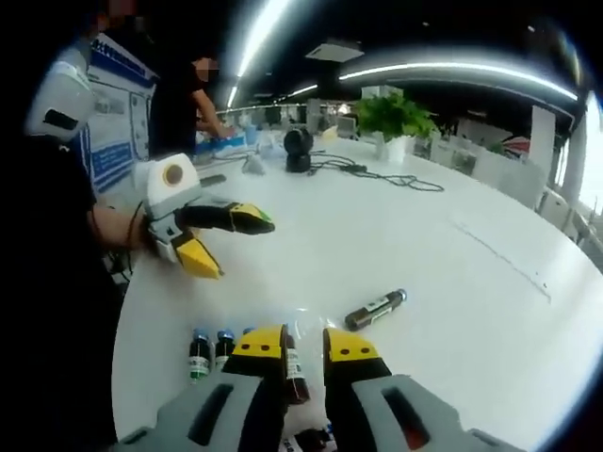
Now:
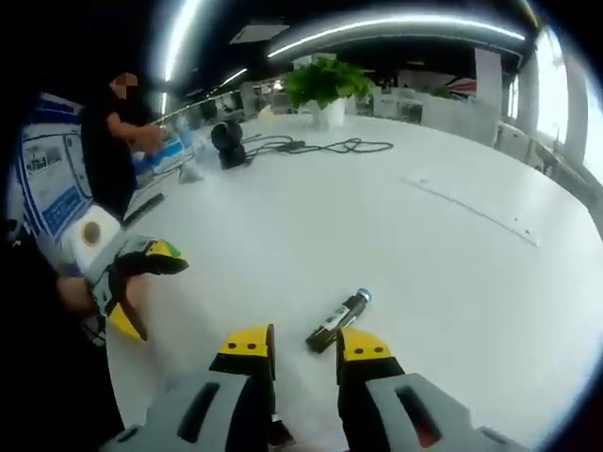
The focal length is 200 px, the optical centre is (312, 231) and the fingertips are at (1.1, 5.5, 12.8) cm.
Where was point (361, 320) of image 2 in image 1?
[393, 313]
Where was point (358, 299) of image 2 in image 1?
[396, 296]
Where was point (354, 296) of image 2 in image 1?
[394, 292]
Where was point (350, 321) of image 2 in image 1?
[385, 311]
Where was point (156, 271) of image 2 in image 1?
[230, 228]
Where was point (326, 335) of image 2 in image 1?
[364, 316]
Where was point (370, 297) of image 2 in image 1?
[406, 297]
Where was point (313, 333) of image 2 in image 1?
[354, 312]
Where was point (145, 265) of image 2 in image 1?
[219, 220]
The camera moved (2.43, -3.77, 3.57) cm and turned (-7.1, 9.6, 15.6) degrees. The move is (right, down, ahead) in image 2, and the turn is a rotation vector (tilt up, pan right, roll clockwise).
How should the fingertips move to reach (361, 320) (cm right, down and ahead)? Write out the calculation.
Same point in image 1: (393, 313)
Lens distortion: large, but it has little effect on this depth
With the camera's turn undone = (393, 313) rotated by (7.1, -9.6, -15.6) degrees = (368, 264)
Parallax in y = 264 − 320 = -56 px
Pixels from centre = 264 − 231 = 33 px
Depth = (focal length × move down − pixels from centre × move ahead) ÷ parallax = (200 × (-3.77) − 33 × 3.57) ÷ (-56) = (-754 − 117.81) ÷ (-56) = -871.81 ÷ (-56) = 15.6 cm
Right of the camera ≈ 4.2 cm
Down from the camera ≈ 7.6 cm
Offset = (right, down, depth) − fingertips = (4.2, 7.6, 15.6) − (1.1, 5.5, 12.8) = (3.1, 2.1, 2.8) cm
Between the fingers? no
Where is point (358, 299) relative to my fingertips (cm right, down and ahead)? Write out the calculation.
Same point in image 1: (396, 296)
Lens distortion: small
With the camera's turn undone = (396, 296) rotated by (7.1, -9.6, -15.6) degrees = (367, 249)
Parallax in y = 249 − 299 = -50 px
Pixels from centre = 249 − 231 = 18 px
Depth = (focal length × move down − pixels from centre × move ahead) ÷ parallax = (200 × (-3.77) − 18 × 3.57) ÷ (-50) = (-754 − 64.26) ÷ (-50) = -818.26 ÷ (-50) = 16.4 cm
Right of the camera ≈ 4.0 cm
Down from the camera ≈ 6.0 cm
Offset = (right, down, depth) − fingertips = (4.0, 6.0, 16.4) − (1.1, 5.5, 12.8) = (2.9, 0.5, 3.6) cm
Between the fingers? no
